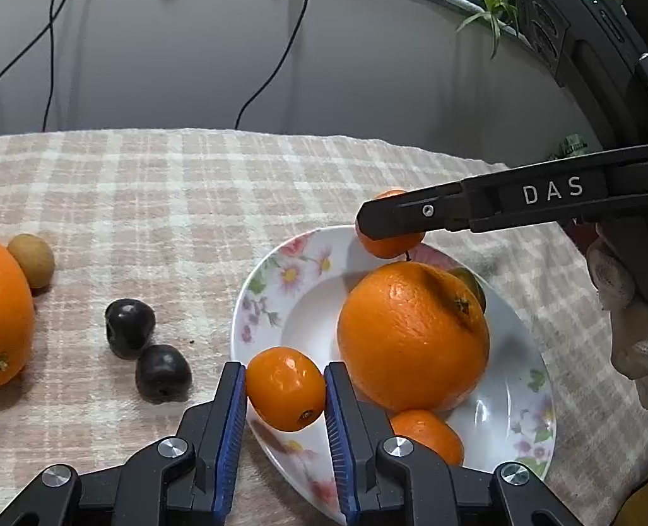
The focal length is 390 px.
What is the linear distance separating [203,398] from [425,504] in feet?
0.407

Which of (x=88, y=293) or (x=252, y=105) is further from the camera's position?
(x=252, y=105)

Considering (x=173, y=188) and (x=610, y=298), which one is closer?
(x=610, y=298)

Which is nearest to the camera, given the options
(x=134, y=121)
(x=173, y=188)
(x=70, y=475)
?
(x=70, y=475)

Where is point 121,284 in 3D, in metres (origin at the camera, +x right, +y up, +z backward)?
(-0.106, -0.011, -0.185)

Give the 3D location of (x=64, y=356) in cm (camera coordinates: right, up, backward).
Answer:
(-11.9, -4.3, -14.6)

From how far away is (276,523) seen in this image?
0.428 feet

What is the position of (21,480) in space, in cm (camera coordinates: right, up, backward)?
(-11.6, -8.6, -9.9)

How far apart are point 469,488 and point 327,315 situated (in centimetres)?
13.9

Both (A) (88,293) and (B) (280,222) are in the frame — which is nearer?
(A) (88,293)

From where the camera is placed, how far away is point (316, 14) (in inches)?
16.08

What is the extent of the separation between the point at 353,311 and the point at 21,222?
0.201m

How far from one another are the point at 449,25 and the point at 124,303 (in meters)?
0.557

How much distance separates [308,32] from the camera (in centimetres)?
42.5

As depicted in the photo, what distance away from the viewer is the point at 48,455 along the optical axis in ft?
0.369

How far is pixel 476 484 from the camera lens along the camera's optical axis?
0.234 ft

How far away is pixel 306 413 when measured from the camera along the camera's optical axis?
0.109 metres

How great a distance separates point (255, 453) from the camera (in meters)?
0.149

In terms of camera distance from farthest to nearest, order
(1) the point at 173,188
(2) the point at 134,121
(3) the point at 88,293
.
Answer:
(2) the point at 134,121
(1) the point at 173,188
(3) the point at 88,293

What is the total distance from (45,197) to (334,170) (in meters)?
0.233

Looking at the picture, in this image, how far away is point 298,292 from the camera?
0.196m

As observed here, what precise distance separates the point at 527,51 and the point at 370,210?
2.005 feet

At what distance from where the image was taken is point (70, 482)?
0.056m
